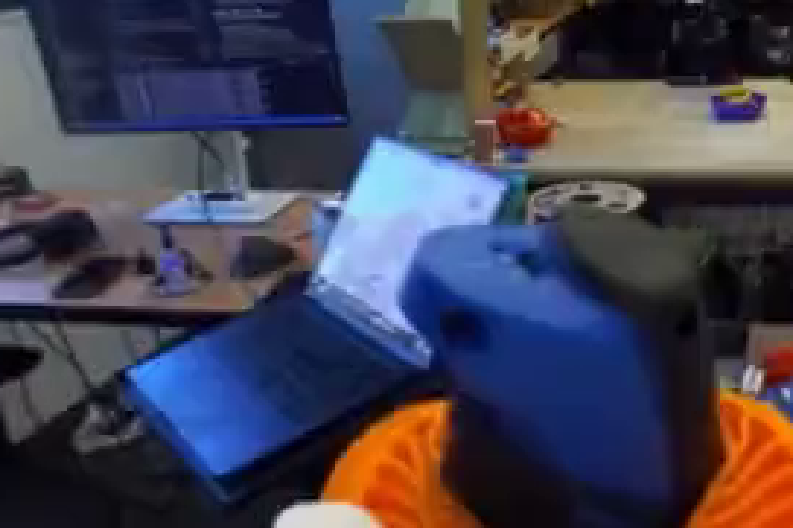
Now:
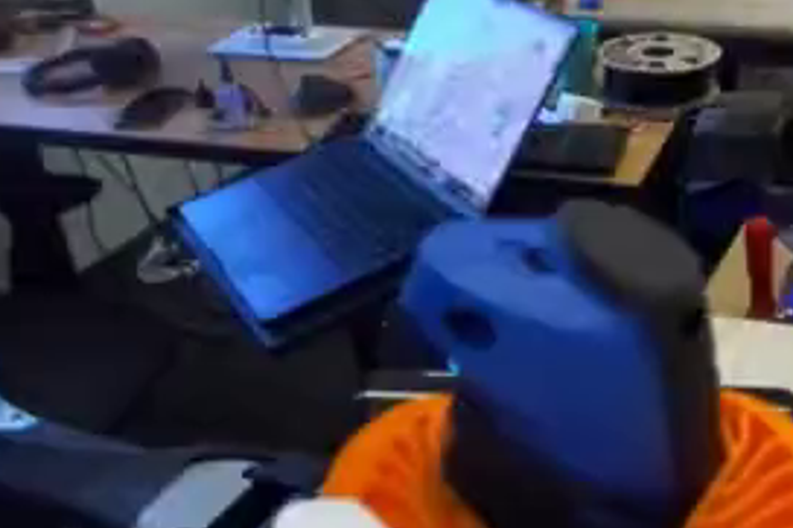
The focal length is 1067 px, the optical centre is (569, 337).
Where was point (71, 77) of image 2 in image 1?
[8, 250]
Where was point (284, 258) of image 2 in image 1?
[234, 413]
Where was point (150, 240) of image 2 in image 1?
[85, 410]
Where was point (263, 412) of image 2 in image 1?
out of view
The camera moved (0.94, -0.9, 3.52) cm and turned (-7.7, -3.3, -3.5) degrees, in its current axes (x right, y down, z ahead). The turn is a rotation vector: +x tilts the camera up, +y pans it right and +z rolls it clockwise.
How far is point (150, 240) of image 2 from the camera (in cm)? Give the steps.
Match in image 1: (85, 410)
Lens distortion: small
With the camera's turn undone = (85, 410) rotated by (7.7, 3.3, 3.5) degrees = (157, 239)
Disparity in x = 157 - 150 = 7 px, too small to triangulate
Estimated depth ≈ 290.3 cm
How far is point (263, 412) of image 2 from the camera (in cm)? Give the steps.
Match in image 1: out of view, so can't triangulate
Estimated depth ≈ 227.2 cm
